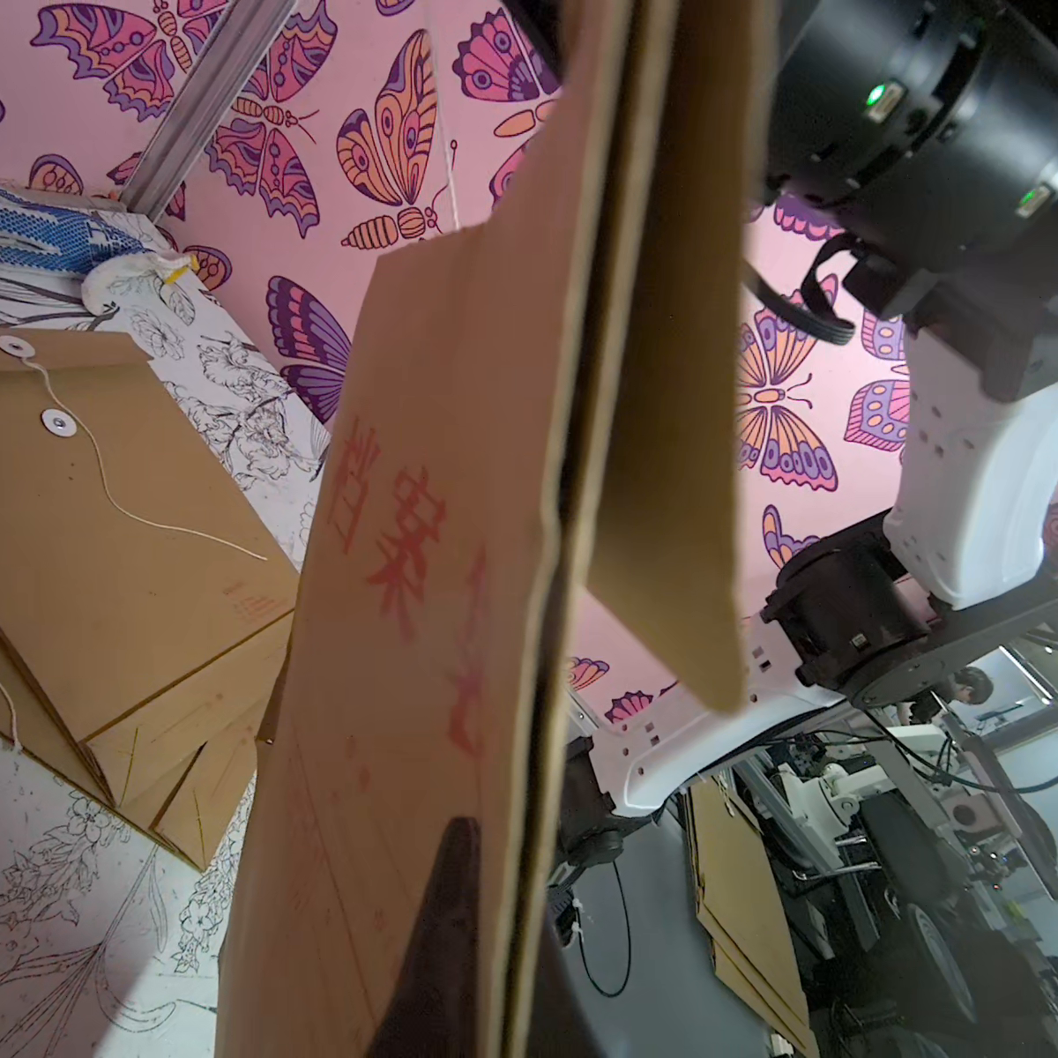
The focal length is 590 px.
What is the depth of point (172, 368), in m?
0.61
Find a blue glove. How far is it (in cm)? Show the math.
Position in the image: (53, 240)
Edges: (35, 269), (54, 207)
Size in the image = √((54 − 35)² + (269 − 207)²) = 65 px
Real size ≈ 6.3 cm
Depth = focal length × real size / size in the image = 590 × 6.3 / 65 = 57.2 cm
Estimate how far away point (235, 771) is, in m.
0.42
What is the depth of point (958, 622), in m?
0.36
